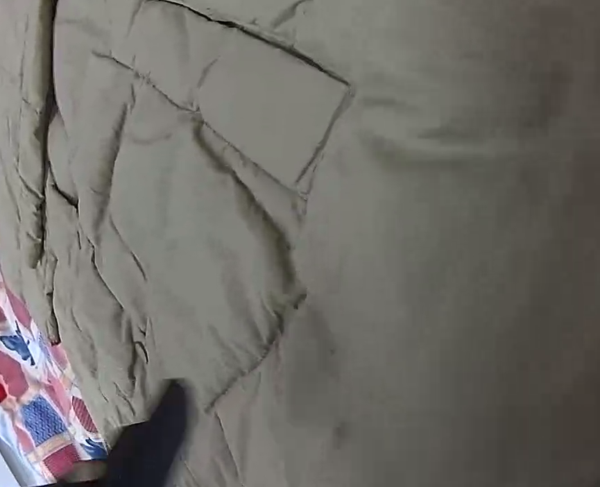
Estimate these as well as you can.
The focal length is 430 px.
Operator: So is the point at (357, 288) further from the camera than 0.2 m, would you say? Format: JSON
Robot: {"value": false}
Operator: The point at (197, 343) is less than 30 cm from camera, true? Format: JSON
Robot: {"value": true}
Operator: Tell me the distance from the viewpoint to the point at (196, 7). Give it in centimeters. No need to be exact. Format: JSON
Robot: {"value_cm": 11}
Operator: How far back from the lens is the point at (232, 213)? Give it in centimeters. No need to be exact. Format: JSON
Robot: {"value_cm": 12}
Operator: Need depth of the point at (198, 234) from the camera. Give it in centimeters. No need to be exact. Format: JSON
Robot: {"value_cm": 14}
